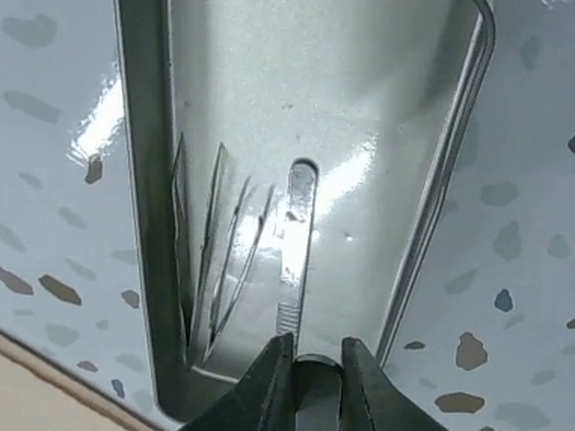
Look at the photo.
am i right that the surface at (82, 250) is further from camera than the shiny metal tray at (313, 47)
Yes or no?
yes

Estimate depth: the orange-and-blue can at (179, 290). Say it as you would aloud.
not in frame

